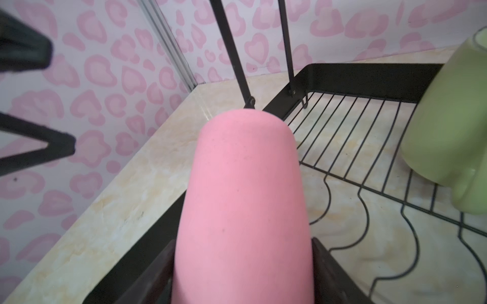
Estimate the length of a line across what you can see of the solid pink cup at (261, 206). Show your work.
Actual size ≈ 5.9 cm
Opposite edges: (183, 206), (305, 206)
Apparent size = 305 − 183 = 122 px
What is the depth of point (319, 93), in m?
0.345
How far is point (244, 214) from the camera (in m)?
0.068
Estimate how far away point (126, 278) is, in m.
0.168
